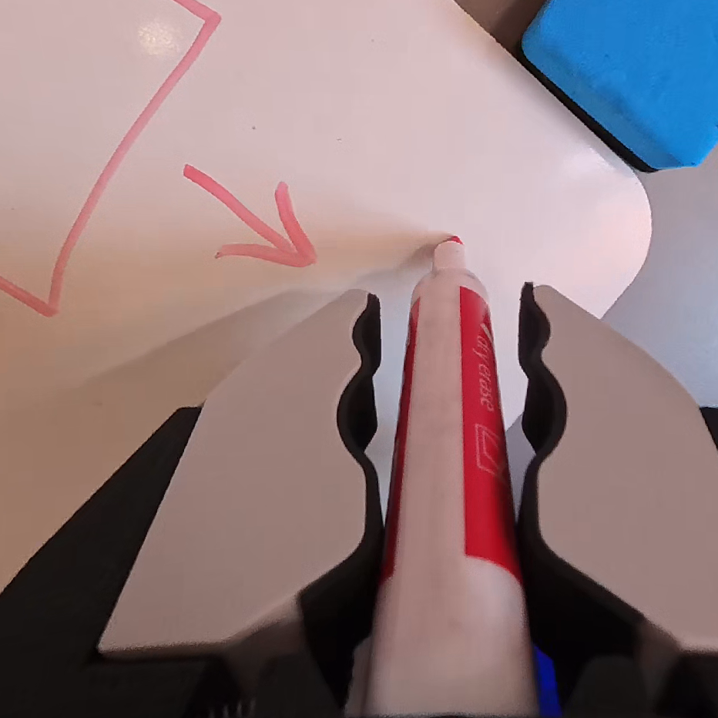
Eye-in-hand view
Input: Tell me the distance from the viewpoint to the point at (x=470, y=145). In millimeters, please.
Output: The point at (x=470, y=145) sits about 154 mm away.
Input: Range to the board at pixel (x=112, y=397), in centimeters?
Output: I'd say 17.2 cm.
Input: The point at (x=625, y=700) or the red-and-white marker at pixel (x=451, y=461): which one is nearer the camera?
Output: I'd say the point at (x=625, y=700).
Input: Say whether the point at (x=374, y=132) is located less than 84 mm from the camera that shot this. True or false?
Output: false
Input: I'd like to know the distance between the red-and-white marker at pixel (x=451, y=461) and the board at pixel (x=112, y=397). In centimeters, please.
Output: roughly 11.7 cm
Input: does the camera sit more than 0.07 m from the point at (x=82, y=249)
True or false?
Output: true
